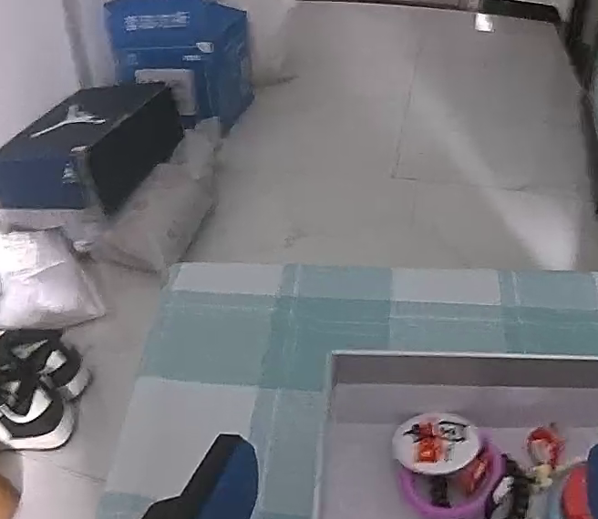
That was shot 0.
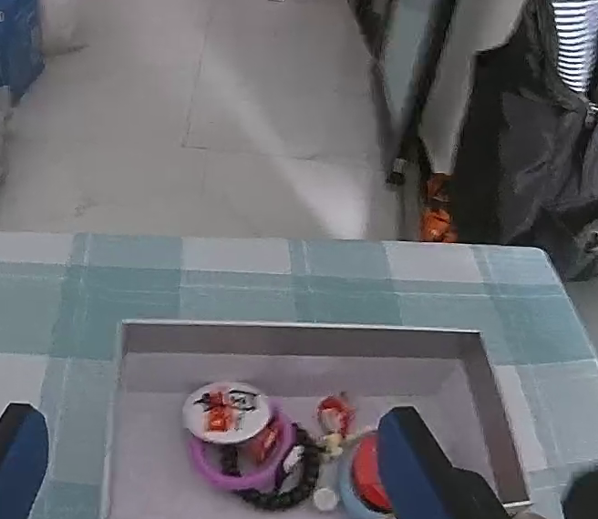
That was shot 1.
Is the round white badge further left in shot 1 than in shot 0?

yes

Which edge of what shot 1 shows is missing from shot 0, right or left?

right

